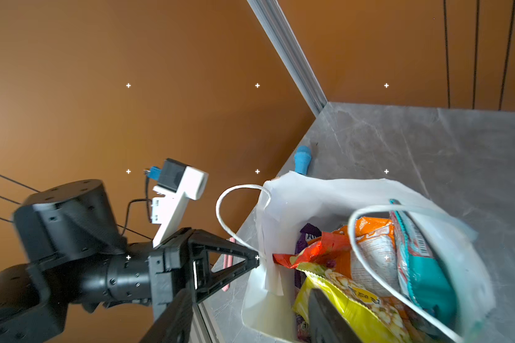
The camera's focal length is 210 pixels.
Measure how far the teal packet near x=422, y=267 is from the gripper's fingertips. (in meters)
0.216 m
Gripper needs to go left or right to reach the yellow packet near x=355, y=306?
Right
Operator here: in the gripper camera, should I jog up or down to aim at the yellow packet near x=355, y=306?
Down
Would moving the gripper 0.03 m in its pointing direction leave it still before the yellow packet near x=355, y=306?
Yes
